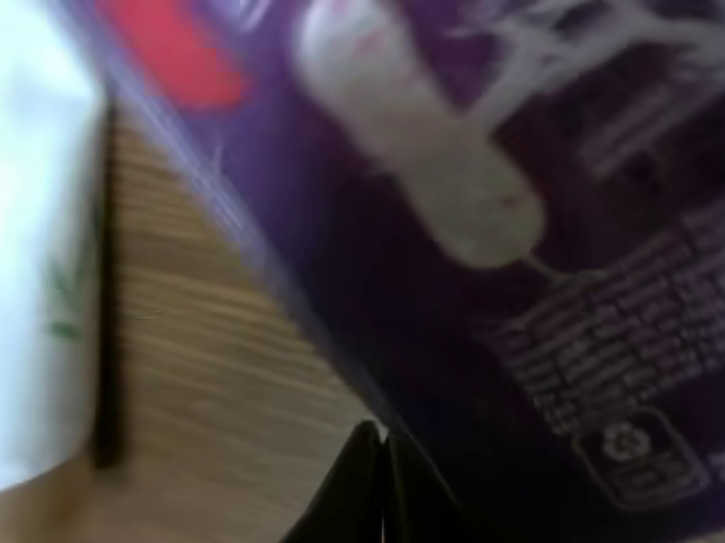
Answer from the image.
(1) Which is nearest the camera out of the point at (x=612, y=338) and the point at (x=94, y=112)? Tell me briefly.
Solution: It looks like the point at (x=612, y=338) is nearer.
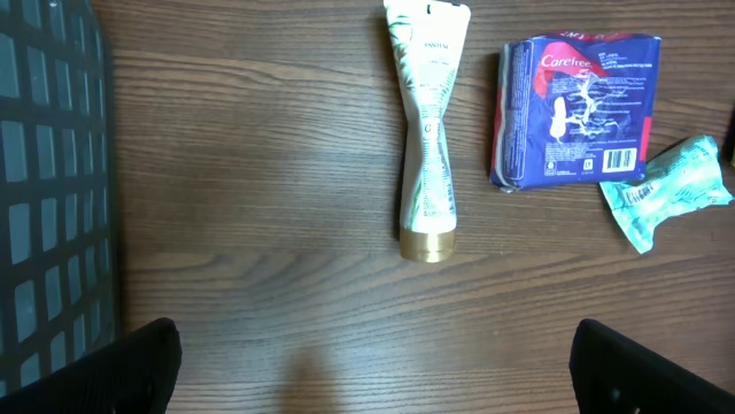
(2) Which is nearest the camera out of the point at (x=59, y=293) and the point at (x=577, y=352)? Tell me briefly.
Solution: It looks like the point at (x=577, y=352) is nearer.
